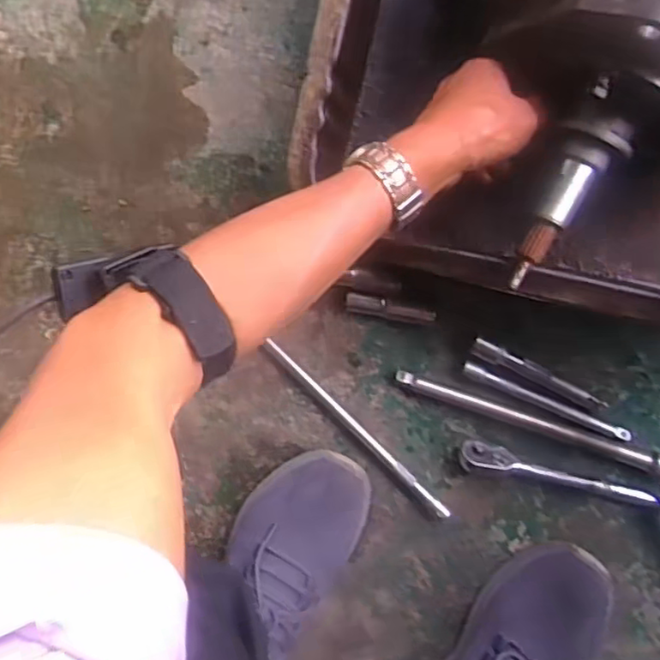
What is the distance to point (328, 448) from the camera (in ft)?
1.951

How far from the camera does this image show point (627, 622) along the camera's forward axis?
57.0 cm

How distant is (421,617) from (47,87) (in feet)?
2.012

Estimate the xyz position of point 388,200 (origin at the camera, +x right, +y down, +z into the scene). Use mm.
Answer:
(33, -72, 344)

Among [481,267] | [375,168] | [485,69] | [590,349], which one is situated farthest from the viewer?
[590,349]

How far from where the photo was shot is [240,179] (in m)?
0.575

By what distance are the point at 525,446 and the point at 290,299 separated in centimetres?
33.3

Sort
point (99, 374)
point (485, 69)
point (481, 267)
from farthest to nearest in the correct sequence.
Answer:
point (481, 267) → point (485, 69) → point (99, 374)

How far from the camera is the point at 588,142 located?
0.398 meters

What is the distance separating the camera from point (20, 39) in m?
0.574

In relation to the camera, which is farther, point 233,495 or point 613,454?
point 233,495

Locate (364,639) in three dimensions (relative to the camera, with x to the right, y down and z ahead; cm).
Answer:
(3.2, 29.0, 60.3)

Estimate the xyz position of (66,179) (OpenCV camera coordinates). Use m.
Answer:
(-0.255, -0.146, 0.590)

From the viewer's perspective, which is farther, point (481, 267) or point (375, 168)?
point (481, 267)

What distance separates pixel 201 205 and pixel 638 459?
1.471 feet

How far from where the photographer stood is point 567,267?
533 millimetres

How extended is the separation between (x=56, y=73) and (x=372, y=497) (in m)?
0.503

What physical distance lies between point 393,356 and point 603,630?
0.985ft

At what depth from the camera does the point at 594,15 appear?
12.96 inches

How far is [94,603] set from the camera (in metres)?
0.179

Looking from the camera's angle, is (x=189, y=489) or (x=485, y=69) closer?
(x=485, y=69)

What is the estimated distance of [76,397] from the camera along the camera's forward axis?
9.56 inches

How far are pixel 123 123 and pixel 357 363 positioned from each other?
318 mm
